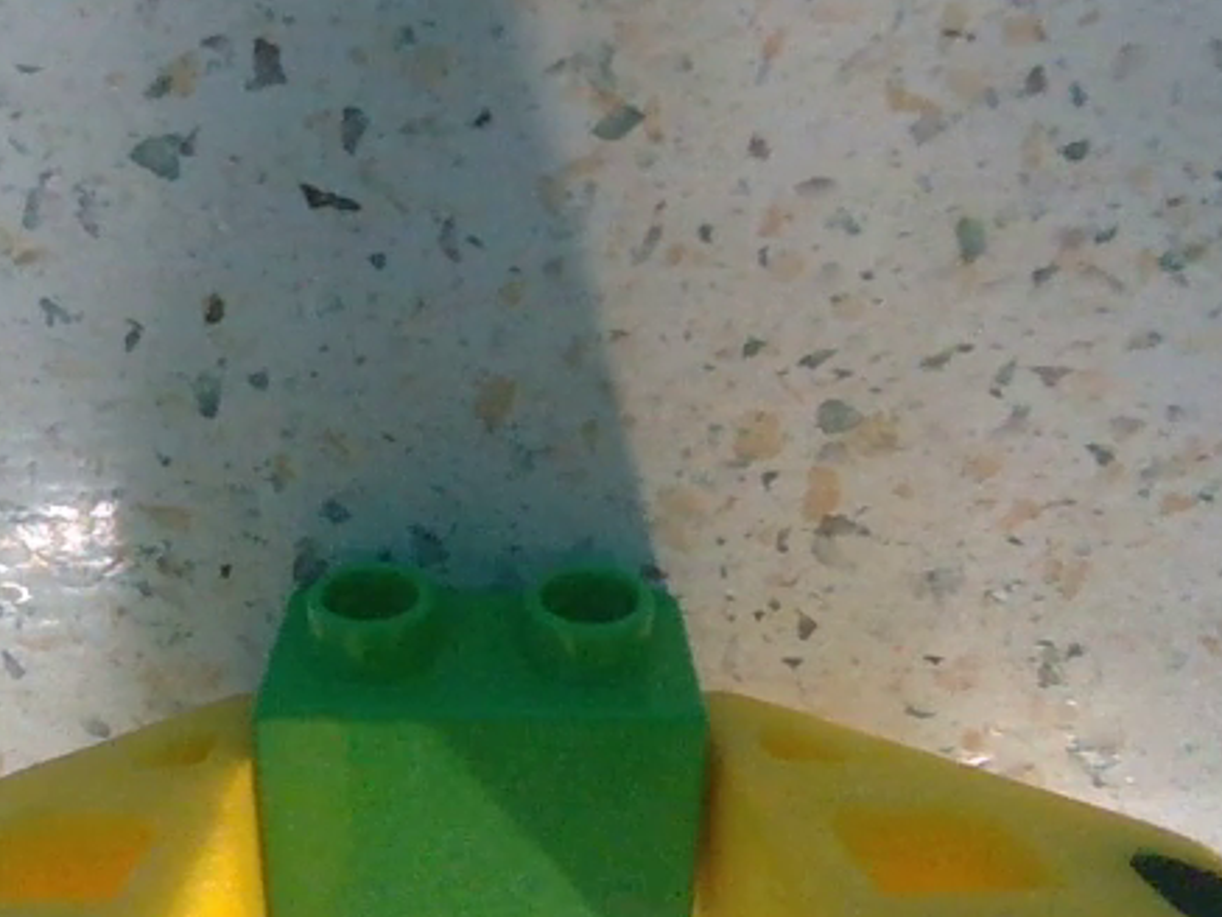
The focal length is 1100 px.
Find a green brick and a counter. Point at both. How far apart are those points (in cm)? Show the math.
Green brick: at (471, 739), depth ≈ 7.5 cm
Counter: at (689, 85), depth ≈ 7.4 cm
Offset in the image plane ≈ 4.7 cm
Depth offset = 7.5 − 7.4 = 0.1 cm
Total distance = √(offset in the image plane² + depth offset²) = √(4.7² + 0.1²) = 4.7 cm
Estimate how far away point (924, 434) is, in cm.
8.2
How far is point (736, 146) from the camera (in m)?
0.075
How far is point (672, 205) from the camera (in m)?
0.077
